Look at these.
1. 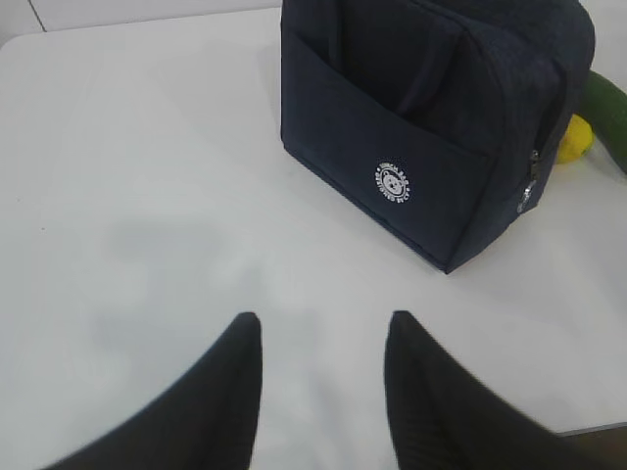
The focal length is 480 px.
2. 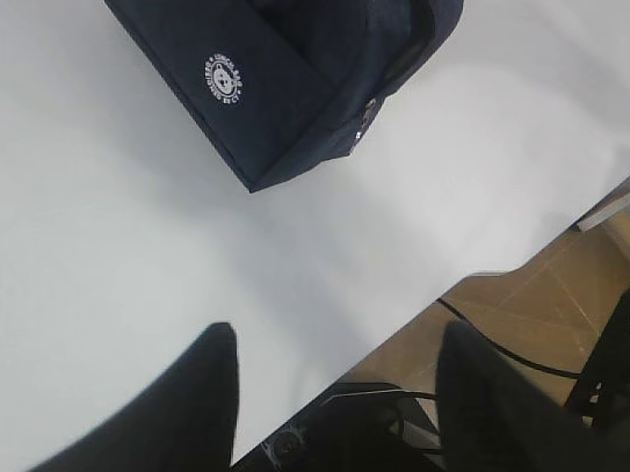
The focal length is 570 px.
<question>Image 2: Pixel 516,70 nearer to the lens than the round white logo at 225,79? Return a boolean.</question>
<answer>false</answer>
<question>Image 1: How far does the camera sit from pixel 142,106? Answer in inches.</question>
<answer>22.2 inches</answer>
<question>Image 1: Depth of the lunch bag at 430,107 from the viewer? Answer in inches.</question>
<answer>12.1 inches</answer>
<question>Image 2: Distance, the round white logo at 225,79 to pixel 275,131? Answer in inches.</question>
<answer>2.1 inches</answer>
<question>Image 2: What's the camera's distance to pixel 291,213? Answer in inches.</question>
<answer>18.8 inches</answer>
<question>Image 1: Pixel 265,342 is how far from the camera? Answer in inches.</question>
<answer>14.7 inches</answer>
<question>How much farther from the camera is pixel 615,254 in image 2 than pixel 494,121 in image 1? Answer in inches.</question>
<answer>50.0 inches</answer>
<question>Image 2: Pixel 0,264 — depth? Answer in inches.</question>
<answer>15.8 inches</answer>
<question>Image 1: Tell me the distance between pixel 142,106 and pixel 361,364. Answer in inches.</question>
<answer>15.5 inches</answer>
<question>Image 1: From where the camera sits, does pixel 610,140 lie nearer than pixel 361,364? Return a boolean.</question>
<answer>false</answer>
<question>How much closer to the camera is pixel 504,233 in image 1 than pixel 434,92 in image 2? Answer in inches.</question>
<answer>5.5 inches</answer>
